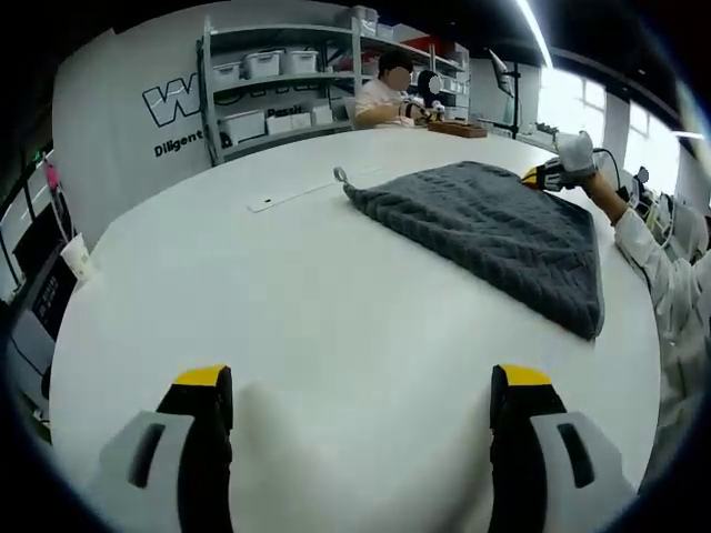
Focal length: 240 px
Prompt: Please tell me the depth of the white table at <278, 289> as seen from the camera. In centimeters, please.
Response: I'd estimate 19.5 cm.

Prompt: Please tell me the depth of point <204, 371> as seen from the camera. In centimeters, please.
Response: I'd estimate 8.8 cm.

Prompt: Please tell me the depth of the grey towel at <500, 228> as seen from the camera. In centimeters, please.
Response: I'd estimate 24.1 cm.

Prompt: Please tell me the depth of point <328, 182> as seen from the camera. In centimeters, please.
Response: I'd estimate 40.0 cm.

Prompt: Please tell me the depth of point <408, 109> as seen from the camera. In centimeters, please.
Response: I'd estimate 110.5 cm.

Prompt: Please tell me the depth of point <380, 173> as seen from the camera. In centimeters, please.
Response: I'd estimate 43.1 cm.

